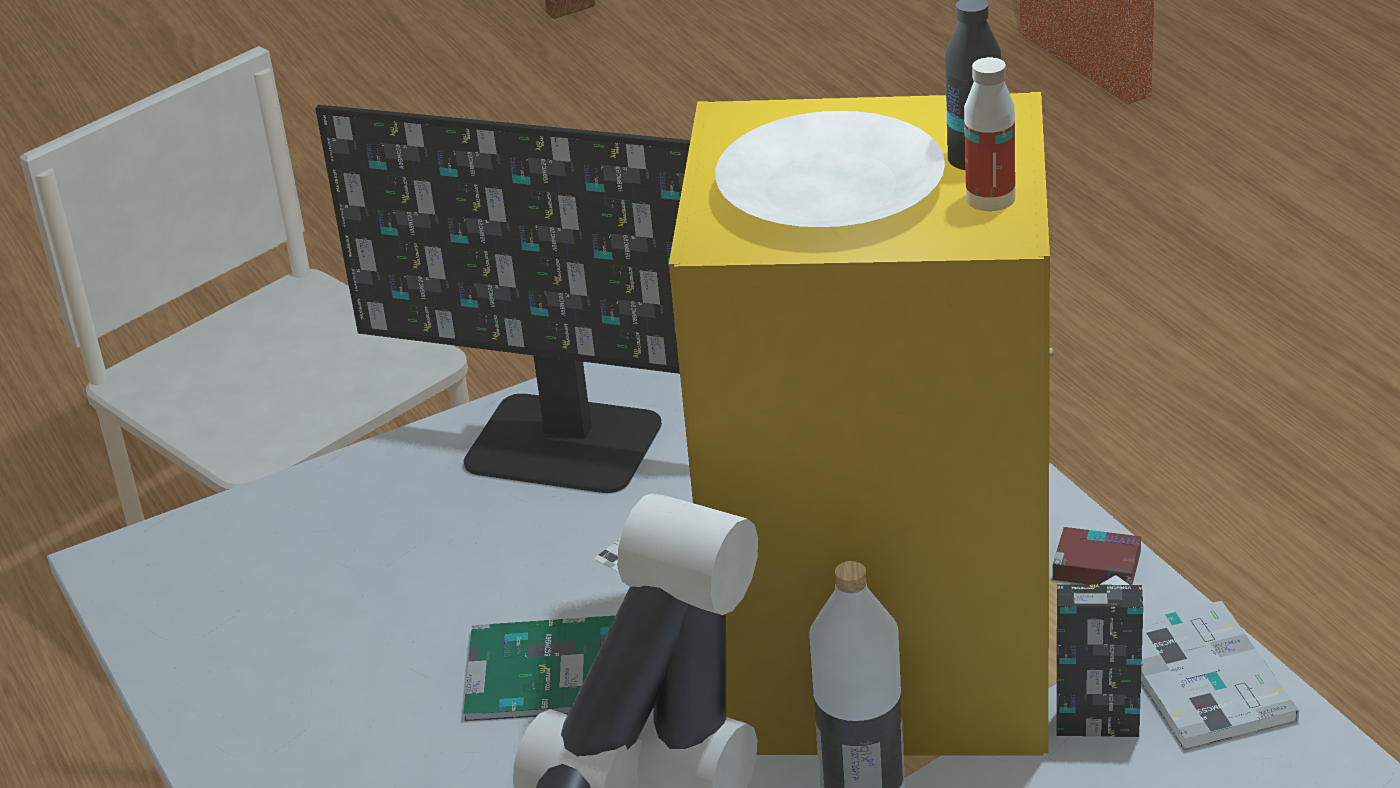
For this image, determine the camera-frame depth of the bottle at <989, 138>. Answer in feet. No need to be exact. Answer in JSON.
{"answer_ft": 8}

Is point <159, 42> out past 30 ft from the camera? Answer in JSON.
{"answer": false}

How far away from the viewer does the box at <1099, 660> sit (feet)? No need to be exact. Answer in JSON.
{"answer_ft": 9}

